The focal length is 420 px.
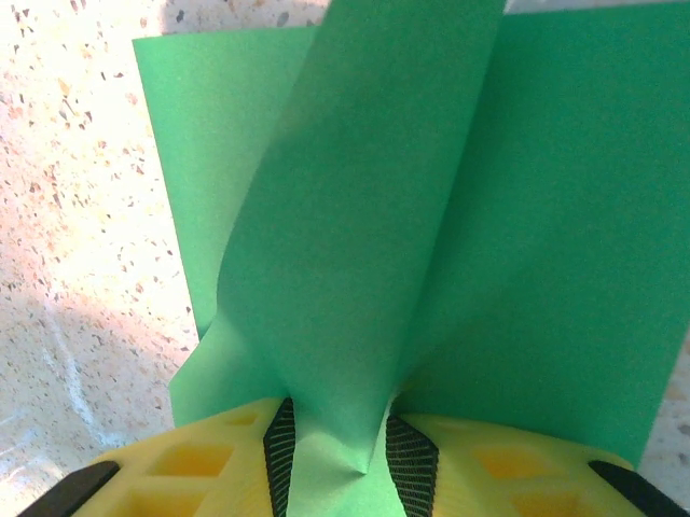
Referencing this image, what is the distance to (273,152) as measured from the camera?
0.246 ft

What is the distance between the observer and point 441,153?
0.062 meters

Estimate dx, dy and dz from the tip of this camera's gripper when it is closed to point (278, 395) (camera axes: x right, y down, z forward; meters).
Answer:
(-0.017, -0.004, 0.003)

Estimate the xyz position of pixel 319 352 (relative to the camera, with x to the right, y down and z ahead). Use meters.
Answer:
(-0.005, 0.018, 0.085)

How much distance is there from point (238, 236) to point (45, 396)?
157mm

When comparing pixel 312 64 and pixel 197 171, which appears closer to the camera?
pixel 312 64

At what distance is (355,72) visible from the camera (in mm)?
62

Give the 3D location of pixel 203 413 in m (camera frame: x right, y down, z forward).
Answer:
(-0.039, 0.041, 0.115)

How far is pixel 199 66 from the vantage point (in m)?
0.079

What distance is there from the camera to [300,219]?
0.076 metres

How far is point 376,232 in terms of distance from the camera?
0.232ft

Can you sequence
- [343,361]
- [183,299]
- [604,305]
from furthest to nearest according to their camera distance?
[183,299] → [343,361] → [604,305]

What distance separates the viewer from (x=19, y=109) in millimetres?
112

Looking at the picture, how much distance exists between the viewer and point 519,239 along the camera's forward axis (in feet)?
0.206

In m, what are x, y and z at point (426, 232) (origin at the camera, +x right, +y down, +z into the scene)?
(0.013, -0.005, 0.067)

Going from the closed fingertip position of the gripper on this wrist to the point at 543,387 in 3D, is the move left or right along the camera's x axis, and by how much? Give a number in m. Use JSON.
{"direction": "right", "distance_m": 0.031}

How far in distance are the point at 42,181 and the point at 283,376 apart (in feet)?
0.302

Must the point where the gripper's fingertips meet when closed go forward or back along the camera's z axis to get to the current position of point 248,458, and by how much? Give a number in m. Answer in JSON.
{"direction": "back", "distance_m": 0.029}

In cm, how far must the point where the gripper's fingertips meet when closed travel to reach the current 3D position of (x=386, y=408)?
1.1

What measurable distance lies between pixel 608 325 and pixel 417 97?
43 mm

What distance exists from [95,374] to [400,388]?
0.121 meters

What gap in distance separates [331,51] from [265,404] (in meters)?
0.066

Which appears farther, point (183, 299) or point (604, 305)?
point (183, 299)

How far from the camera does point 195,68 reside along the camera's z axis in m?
0.079

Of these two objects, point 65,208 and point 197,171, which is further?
point 65,208

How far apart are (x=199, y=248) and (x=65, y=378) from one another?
0.111m

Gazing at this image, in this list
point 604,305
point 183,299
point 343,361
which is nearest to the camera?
point 604,305
